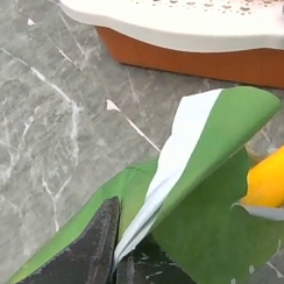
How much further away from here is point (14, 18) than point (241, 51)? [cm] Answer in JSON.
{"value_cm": 19.2}
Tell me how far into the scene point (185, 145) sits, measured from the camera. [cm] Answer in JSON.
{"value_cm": 12.9}
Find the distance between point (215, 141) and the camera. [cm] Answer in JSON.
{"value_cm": 12.5}
